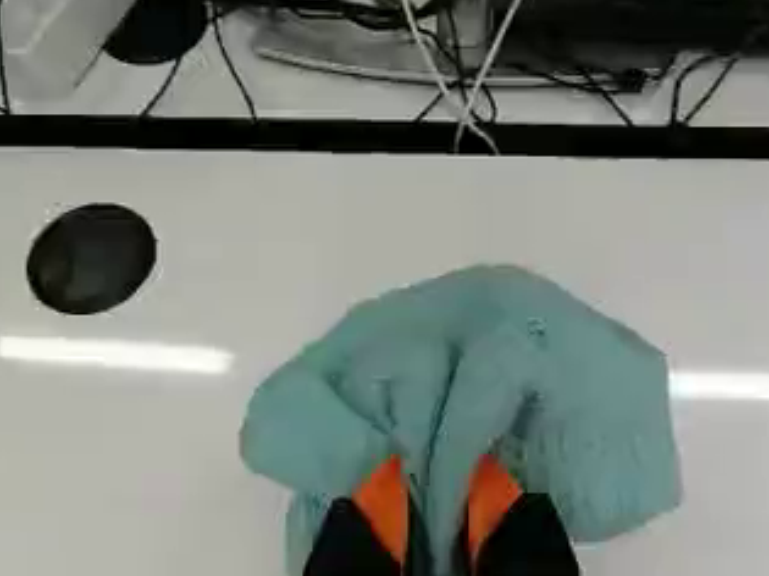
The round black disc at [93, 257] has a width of 86 mm.
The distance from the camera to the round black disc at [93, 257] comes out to 405 mm.
